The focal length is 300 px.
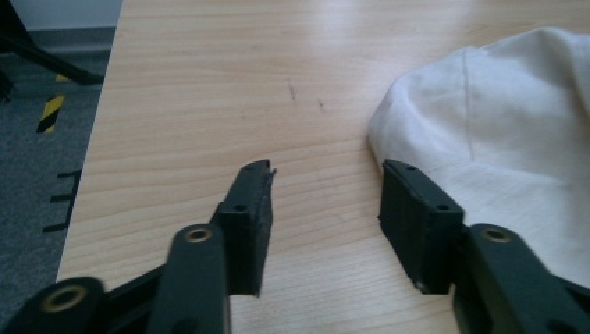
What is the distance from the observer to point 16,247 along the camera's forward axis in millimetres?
791

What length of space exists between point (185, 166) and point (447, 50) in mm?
288

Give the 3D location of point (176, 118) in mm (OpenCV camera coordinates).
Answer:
(-87, -35, 222)

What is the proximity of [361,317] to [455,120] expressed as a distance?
15.0 cm

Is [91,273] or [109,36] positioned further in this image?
[109,36]

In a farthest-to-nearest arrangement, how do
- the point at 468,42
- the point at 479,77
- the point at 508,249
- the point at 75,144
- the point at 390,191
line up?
1. the point at 75,144
2. the point at 468,42
3. the point at 479,77
4. the point at 390,191
5. the point at 508,249

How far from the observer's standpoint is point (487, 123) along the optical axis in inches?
8.14

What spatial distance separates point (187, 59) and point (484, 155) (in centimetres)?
25.2

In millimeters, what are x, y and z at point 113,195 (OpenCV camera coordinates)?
(-107, 17, 178)

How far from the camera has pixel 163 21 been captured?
0.31m

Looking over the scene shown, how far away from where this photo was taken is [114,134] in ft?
0.68

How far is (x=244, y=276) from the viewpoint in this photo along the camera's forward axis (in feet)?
0.25

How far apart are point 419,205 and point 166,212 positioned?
144 mm

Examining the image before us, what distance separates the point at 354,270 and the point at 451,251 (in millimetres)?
95

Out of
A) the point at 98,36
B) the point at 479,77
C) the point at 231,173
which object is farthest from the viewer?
the point at 98,36

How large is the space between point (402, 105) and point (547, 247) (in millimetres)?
118

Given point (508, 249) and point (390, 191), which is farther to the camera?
point (390, 191)

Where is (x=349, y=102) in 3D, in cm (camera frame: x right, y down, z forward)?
(4.7, -5.3, 24.9)

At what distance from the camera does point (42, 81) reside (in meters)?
1.16

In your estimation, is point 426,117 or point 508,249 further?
point 426,117

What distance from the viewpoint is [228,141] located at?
212 mm

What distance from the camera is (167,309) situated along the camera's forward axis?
49 millimetres

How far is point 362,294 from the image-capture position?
154 mm
